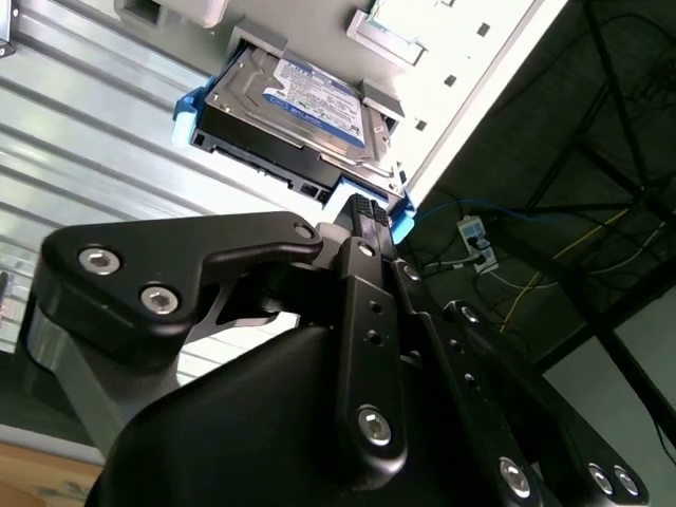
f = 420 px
What distance separates point x=632, y=299 from point x=468, y=389? [centimetres] Tell me briefly.
=> 174.1 cm
What's the distance between point x=86, y=338 and point x=150, y=335? [centimetres] Tell me briefly.
=> Around 1.3 cm.
Measure how far point x=251, y=238 and point x=611, y=311 are from each other. [centimetres] Tell me briefly.
=> The distance is about 178.4 cm.
Report the depth value at point x=468, y=389. [centimetres] Tell me briefly.
=> The depth is 8.2 cm.
So how far away from us is point x=611, y=311 in this picture? [centimetres] Tell me briefly.
=> 153.5 cm, roughly.
How far off is point x=251, y=238 from whoever took this picture? [centimetres] Tell me briefly.
=> Somewhere near 10.1 cm.
Which is nearer in depth, point x=150, y=335 or point x=632, y=299? Tell me briefly.
=> Point x=150, y=335 is closest.
Give me the range from the camera to point x=86, y=338. [centimetres] Tell me briefly.
=> Depth: 6.9 cm.
